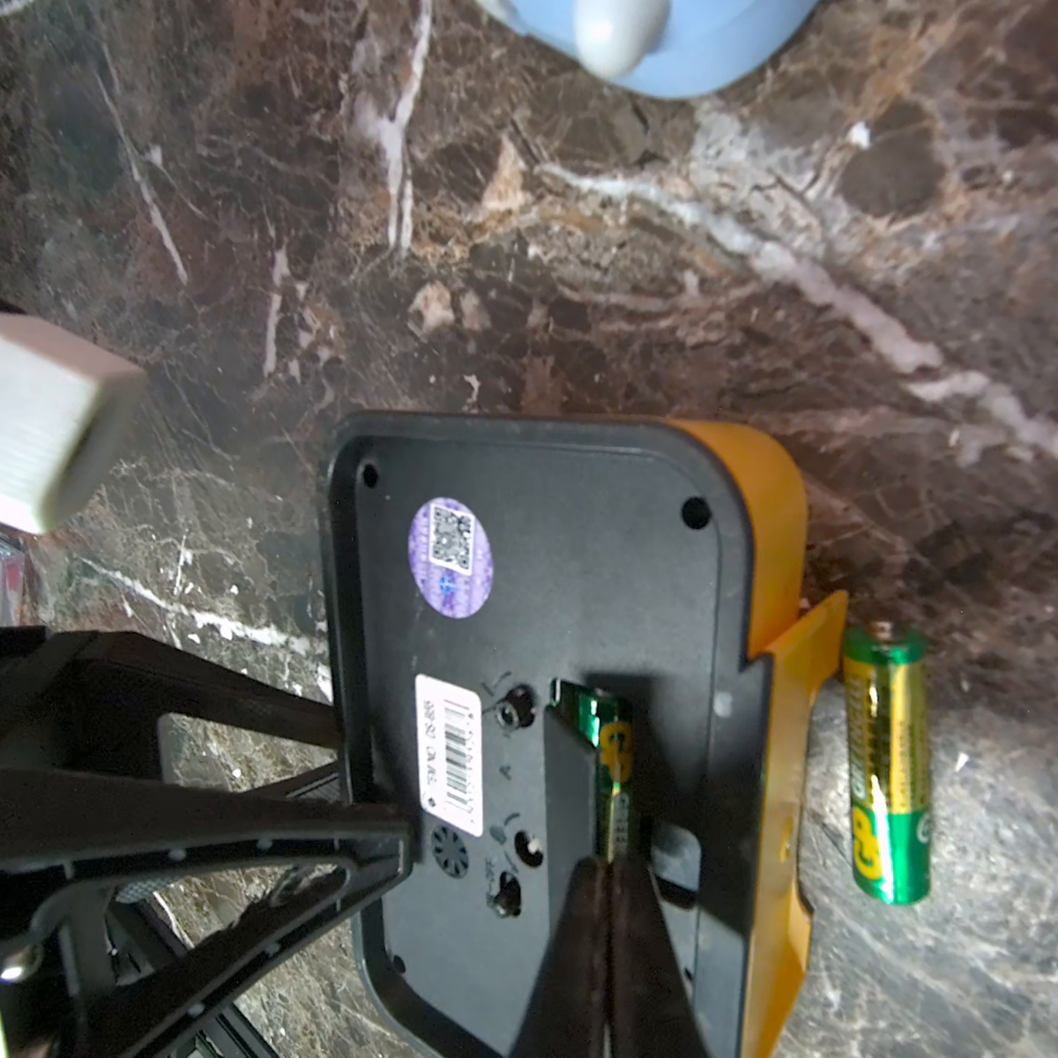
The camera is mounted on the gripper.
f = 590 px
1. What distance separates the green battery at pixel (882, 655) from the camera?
10.5 centimeters
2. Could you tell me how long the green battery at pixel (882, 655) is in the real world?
4.9 centimeters
